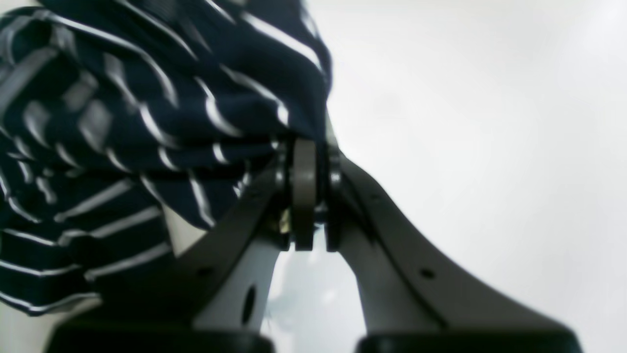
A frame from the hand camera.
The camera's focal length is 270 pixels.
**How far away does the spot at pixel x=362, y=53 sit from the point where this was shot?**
about 19.4 centimetres

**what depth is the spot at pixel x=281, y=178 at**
about 9.4 centimetres

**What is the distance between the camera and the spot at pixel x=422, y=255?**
about 6.2 centimetres

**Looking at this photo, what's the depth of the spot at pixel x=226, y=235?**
about 6.9 centimetres

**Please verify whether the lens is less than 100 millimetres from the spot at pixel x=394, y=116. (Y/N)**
N

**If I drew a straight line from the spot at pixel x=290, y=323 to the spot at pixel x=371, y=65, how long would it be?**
about 20.4 centimetres

